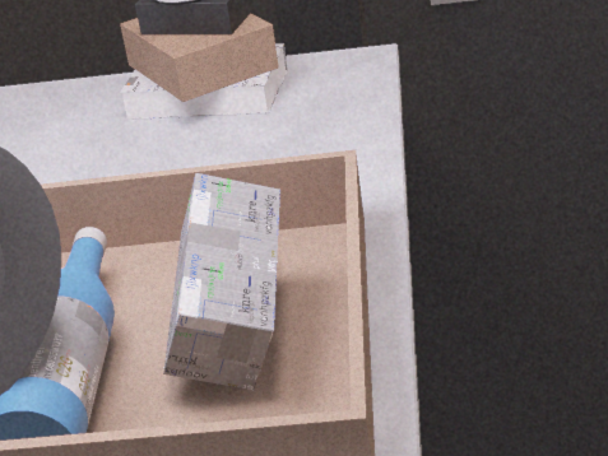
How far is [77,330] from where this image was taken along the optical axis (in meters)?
1.049

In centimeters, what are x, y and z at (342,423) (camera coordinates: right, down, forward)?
(2.6, 13.2, 90.3)

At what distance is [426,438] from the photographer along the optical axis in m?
2.070

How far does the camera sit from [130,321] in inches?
46.22

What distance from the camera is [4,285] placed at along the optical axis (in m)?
1.017

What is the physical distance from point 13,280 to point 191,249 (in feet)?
0.470

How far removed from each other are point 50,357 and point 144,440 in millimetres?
135

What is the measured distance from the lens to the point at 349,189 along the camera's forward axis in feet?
3.875

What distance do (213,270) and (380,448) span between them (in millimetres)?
193

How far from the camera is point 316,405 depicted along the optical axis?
103.7 cm

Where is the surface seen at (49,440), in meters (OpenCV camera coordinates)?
(-0.177, 0.148, 0.924)

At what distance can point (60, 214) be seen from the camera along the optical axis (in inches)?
50.19

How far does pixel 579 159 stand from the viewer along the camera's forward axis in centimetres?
277.8

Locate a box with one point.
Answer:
(202,57)
